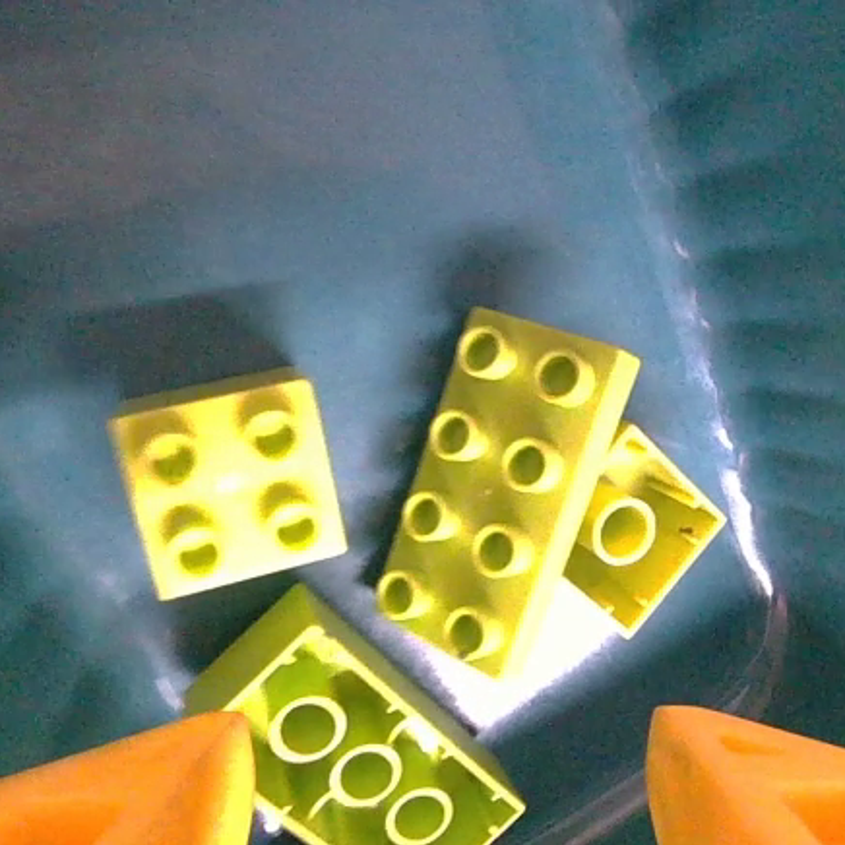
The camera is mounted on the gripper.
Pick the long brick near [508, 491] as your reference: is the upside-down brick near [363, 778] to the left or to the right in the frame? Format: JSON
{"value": "left"}
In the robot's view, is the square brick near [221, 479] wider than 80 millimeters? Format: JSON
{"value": false}
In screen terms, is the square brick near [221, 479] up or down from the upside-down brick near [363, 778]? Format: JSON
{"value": "up"}
